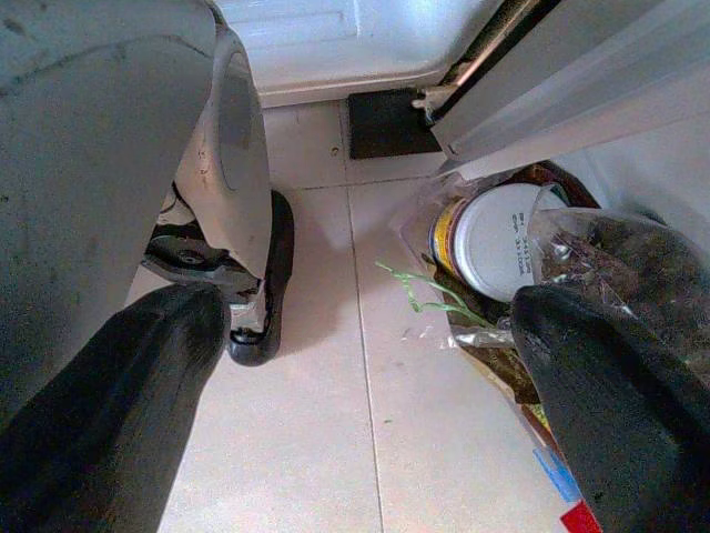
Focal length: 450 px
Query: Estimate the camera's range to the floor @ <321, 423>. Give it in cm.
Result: 57.5 cm.
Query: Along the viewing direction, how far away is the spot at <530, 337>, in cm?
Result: 9.5 cm.
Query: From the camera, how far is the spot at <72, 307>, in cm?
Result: 9.0 cm.
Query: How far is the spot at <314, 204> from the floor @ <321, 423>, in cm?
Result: 27.9 cm.
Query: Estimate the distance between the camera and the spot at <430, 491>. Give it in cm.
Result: 57.4 cm.
